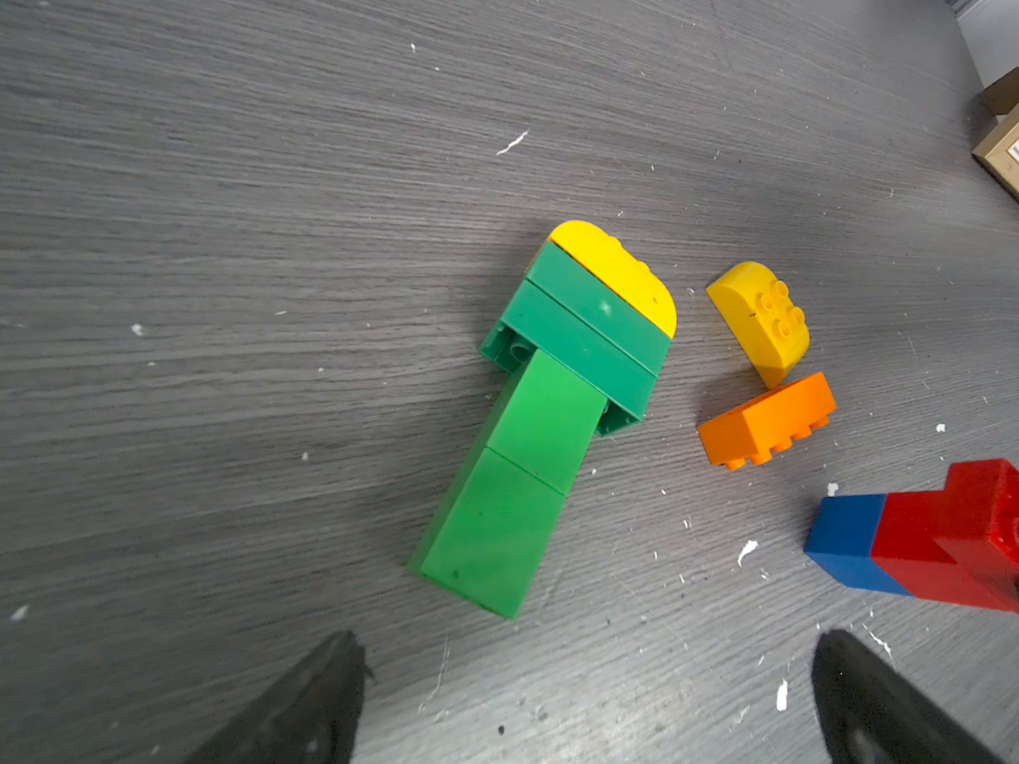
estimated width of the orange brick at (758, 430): 1 inch
